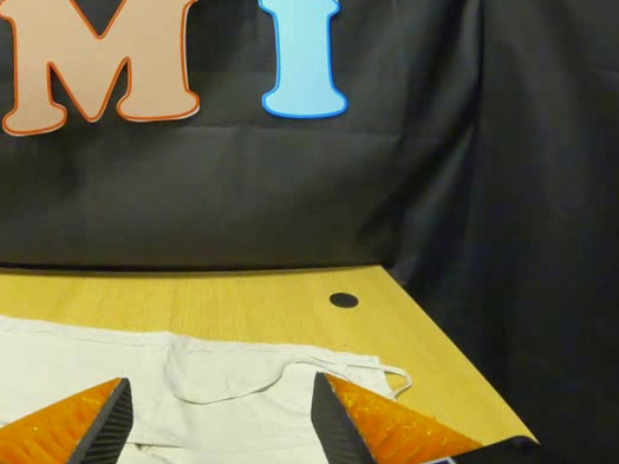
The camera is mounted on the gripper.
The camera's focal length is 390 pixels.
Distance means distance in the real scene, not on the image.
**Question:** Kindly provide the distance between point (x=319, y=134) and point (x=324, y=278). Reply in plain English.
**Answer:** About 0.305 metres apart.

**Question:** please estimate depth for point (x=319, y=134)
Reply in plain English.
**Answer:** Its depth is about 0.648 metres.

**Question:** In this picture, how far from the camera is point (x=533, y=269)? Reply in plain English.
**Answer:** It's 0.723 metres away.

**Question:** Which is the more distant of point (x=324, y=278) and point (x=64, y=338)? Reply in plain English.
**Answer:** The farther one is point (x=324, y=278).

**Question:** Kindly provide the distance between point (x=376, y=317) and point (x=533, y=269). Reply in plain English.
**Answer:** Approximately 0.405 metres.

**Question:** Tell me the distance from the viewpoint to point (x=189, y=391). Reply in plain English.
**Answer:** Somewhere near 0.390 metres.

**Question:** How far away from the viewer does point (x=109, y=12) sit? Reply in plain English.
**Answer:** Roughly 0.428 metres from the viewpoint.

